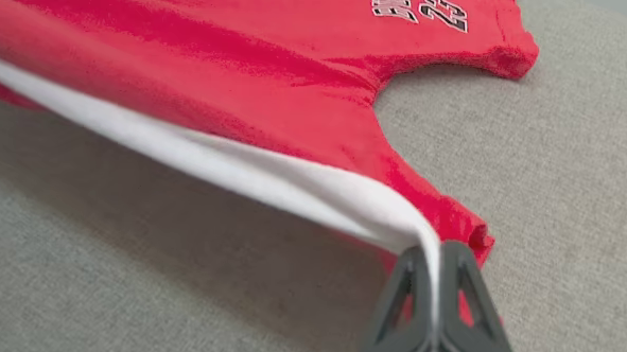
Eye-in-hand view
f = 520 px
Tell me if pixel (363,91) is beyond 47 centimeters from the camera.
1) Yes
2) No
2
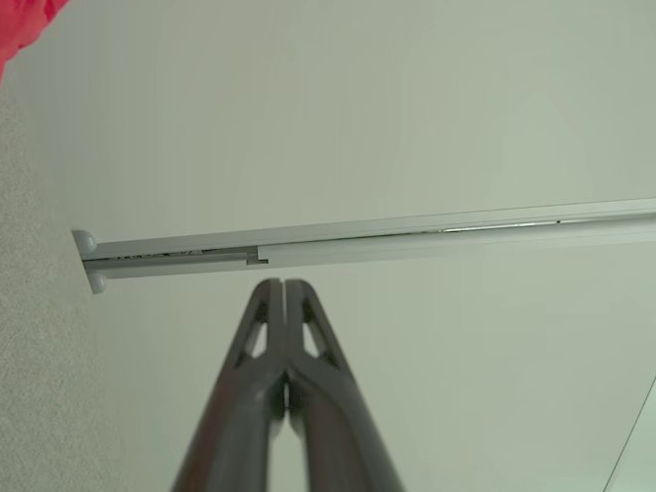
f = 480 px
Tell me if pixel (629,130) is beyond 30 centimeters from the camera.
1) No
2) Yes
2
